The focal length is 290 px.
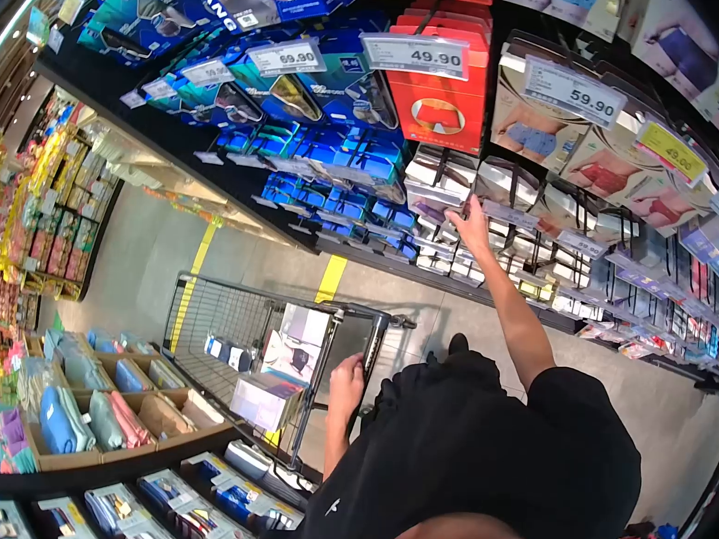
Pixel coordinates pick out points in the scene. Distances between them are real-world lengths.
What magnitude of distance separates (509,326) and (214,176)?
110.9cm

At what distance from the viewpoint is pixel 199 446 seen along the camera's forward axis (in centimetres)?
110.6

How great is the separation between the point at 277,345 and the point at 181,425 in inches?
34.70

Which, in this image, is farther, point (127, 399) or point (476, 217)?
point (127, 399)

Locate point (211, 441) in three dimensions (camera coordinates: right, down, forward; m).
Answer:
(-0.808, 0.958, 1.205)

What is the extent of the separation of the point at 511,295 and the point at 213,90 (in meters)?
0.674

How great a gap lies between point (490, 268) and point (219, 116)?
2.147 feet

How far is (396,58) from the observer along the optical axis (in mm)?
219

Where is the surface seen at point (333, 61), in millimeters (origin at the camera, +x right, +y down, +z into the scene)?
(-32, -287, 314)

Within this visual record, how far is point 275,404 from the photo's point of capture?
27.45 inches

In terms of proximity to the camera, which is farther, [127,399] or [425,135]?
[127,399]

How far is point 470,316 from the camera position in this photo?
1.390m

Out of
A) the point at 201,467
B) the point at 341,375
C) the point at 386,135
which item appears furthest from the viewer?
the point at 201,467

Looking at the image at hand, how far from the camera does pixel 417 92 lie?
1.093 ft

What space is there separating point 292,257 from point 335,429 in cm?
135.9

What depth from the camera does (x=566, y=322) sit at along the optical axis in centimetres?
115.6

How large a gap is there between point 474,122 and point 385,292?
48.62 inches

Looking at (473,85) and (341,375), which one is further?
(341,375)

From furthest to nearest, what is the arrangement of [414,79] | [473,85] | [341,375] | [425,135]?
[341,375], [425,135], [414,79], [473,85]

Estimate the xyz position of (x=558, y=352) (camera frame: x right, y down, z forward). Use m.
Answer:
(1.101, 0.446, 1.229)

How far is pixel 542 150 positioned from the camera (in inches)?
13.72

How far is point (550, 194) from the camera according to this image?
0.467 metres

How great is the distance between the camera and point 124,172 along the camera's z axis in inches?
39.56
